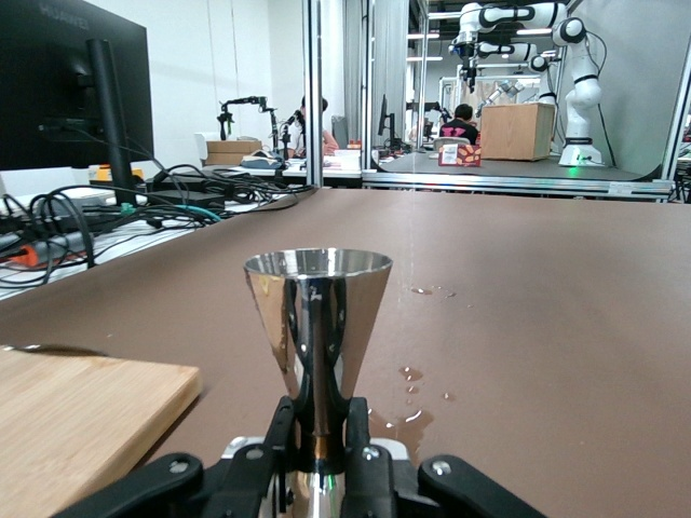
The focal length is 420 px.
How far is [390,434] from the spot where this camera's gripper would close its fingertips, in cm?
9.3

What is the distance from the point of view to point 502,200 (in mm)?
1107

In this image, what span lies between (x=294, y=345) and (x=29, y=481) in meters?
0.16

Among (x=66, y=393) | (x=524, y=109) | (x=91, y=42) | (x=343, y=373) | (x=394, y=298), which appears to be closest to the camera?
(x=343, y=373)

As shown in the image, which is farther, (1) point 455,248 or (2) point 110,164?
(2) point 110,164

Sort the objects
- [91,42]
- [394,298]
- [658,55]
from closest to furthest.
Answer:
1. [394,298]
2. [91,42]
3. [658,55]

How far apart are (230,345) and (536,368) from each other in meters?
0.24

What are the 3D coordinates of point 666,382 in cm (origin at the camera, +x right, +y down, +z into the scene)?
(22.4, 8.4, 29.2)

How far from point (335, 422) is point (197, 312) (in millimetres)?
309

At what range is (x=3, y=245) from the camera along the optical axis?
55.6 cm

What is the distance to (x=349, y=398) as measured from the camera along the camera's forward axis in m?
0.13

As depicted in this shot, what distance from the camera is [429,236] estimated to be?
0.71 metres

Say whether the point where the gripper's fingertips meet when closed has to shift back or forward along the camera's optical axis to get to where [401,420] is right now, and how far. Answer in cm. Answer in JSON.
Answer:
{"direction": "forward", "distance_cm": 9.0}

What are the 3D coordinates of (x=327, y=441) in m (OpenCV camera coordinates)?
(-0.007, 0.057, 0.132)

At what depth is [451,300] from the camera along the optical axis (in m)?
0.43

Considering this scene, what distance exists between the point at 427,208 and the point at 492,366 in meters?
0.69

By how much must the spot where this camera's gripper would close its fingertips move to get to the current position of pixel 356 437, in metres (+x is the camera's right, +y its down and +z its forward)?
(0.013, -0.008, -0.035)

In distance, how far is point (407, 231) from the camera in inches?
29.29

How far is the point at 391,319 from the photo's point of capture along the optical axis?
39.2 cm

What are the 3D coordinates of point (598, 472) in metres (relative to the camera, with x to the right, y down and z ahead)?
(0.129, 0.108, 0.214)

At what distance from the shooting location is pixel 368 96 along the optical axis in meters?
1.83

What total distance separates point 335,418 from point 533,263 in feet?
1.64

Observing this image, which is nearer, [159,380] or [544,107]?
[159,380]

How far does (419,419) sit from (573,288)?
0.31 metres

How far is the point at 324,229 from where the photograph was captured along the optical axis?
0.76 m

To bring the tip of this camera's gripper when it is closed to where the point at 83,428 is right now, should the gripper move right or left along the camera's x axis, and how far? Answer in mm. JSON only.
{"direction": "left", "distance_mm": 129}

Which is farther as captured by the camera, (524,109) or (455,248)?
(524,109)
